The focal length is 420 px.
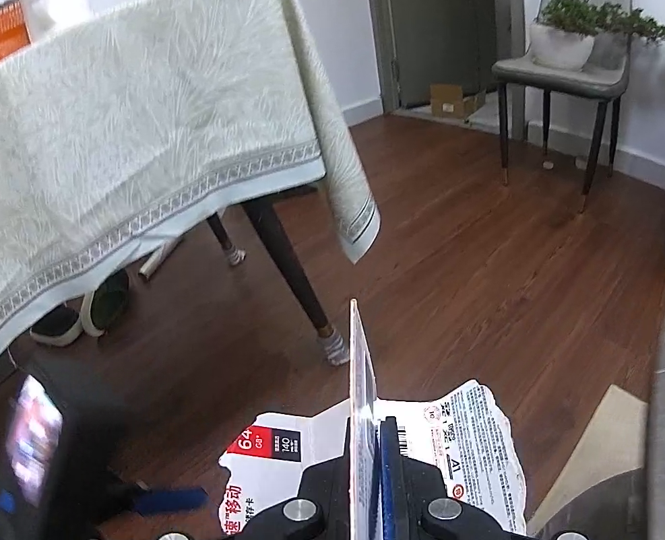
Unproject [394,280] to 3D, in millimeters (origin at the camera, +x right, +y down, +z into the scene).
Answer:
(156, 26, 1037)

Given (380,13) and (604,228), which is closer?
(604,228)

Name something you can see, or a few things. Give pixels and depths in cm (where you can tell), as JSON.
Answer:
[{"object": "chair", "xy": [568, 69], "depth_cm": 107.0}, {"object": "stiff clear sheet", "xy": [359, 379]}, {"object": "clothed table", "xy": [69, 137], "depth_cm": 35.0}]

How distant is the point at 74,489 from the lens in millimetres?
119

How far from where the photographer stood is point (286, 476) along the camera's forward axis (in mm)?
118

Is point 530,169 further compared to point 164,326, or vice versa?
point 530,169

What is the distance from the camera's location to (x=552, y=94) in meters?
1.46

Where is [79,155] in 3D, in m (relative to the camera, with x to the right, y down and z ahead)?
(-0.265, -0.126, 0.364)

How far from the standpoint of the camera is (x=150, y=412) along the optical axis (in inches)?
32.64

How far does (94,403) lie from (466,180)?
1.47 m

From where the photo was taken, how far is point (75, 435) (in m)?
0.12

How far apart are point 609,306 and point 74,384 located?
102.2cm

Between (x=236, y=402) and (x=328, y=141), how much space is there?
22.15 inches

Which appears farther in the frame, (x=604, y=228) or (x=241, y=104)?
(x=604, y=228)

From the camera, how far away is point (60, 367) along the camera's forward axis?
0.463 feet

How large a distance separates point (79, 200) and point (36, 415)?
0.33 m

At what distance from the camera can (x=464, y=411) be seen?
0.13 m

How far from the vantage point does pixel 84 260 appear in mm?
401
